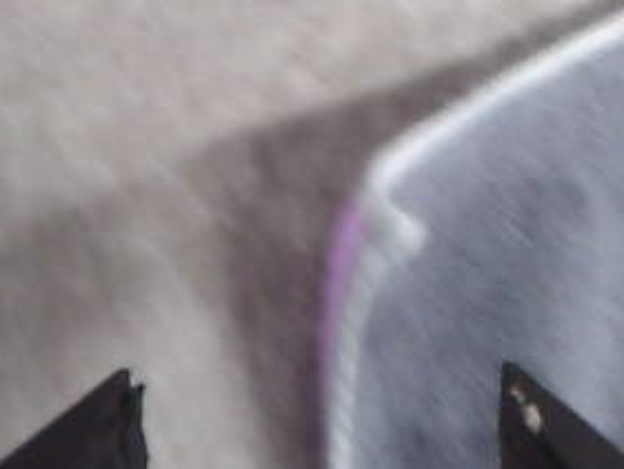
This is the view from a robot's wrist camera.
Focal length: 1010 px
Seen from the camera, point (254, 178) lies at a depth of 18.0 centimeters.
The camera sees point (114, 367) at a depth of 16.1 centimeters.
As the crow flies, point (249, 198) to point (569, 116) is 8.5 centimeters.
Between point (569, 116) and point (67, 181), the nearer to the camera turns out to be point (67, 181).
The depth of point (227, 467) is 17.1 centimeters.
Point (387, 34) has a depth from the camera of 20.2 centimeters.
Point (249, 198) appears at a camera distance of 17.9 centimeters.
